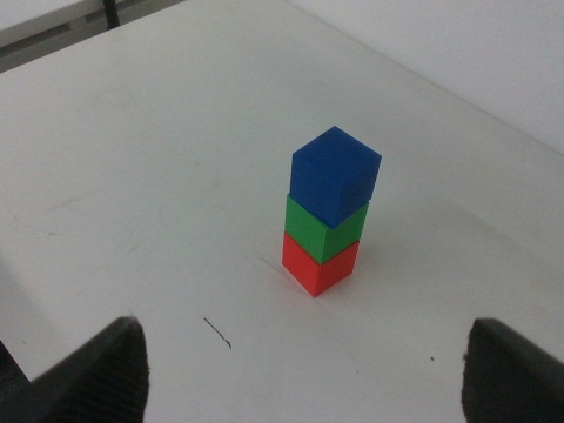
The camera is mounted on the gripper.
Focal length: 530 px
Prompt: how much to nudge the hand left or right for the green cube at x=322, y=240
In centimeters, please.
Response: Maybe 3.0 cm to the right.

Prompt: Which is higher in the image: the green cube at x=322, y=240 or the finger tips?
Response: In the image, the green cube at x=322, y=240 appears higher than the finger tips.

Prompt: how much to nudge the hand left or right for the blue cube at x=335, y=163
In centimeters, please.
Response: Maybe 3.7 cm to the right.

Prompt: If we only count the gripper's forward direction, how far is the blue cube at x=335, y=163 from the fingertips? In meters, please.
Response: 0.299 m.

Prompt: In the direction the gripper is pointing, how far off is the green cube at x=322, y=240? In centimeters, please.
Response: Something like 31.0 cm.

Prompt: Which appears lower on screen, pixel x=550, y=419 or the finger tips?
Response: Pixel x=550, y=419 is lower in the image.

